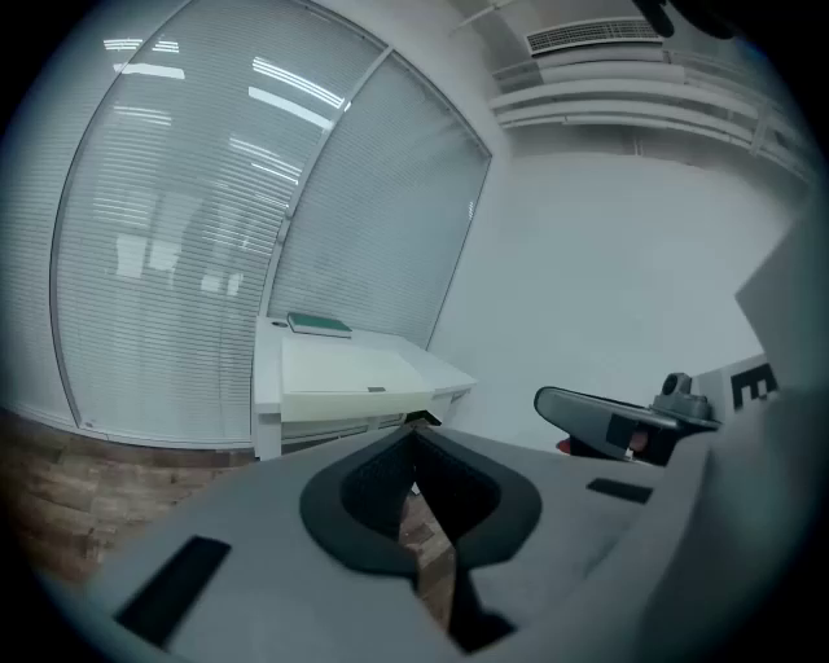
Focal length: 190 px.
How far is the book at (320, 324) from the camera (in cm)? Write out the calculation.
True size: about 26.4 cm
Opposite edges: (287, 321), (349, 328)
Size in pixels = sqrt((349 - 287)^2 + (328 - 321)^2) = 62 px
Depth = focal length * true size / size in pixels = 190 * 26.4 / 62 = 80.9 cm
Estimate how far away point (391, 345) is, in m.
0.984
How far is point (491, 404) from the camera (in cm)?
113.2
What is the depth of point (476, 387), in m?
1.213
